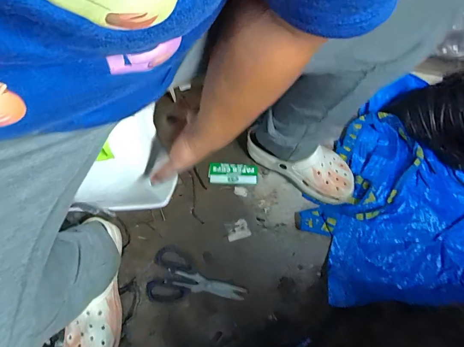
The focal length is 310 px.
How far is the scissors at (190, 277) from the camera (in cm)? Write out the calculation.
Edges: (146, 291), (247, 291)
Real span across the line of sight: about 19.0 cm
Span in pixels = 247 - 146 = 101 px
Distance from the camera = focal length * real span / span in pixels = 310 * 19.0 / 101 = 58.3 cm
